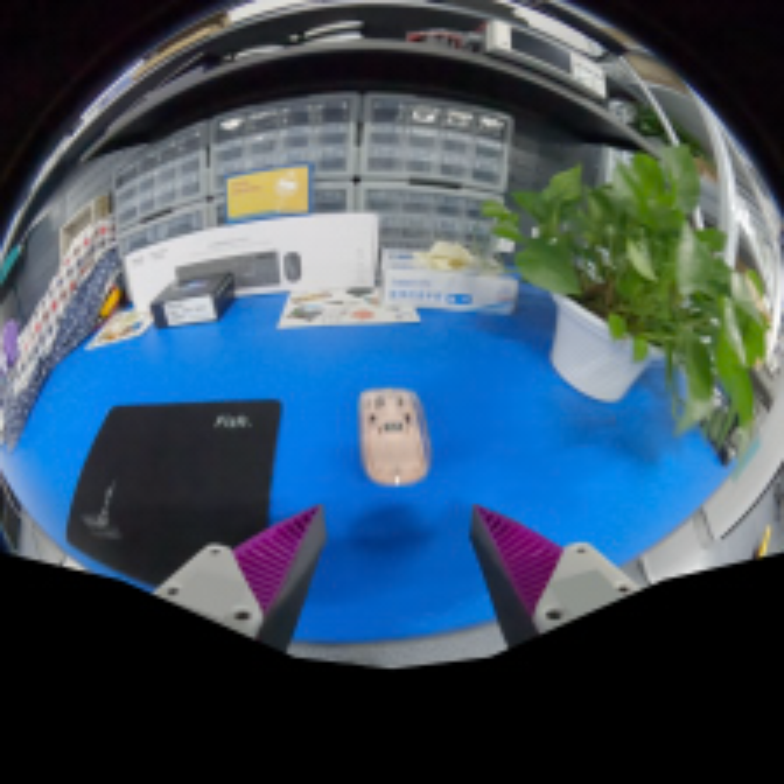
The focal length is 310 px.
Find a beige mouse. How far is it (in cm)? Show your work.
Position in the image: (393, 432)
Edge pixels: (362, 437), (425, 437)
Span in the image = 425 - 362 = 63 px
Actual span ≈ 5.4 cm
Distance = focal length * actual span / span in the image = 310 * 5.4 / 63 = 26.6 cm
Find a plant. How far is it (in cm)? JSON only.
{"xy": [628, 250], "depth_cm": 17.5}
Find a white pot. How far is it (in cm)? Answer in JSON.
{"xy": [586, 355], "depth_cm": 31.3}
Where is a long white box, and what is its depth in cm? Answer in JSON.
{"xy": [309, 250], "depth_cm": 47.2}
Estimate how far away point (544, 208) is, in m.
0.31
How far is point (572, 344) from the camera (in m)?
0.33
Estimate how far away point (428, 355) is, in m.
0.39
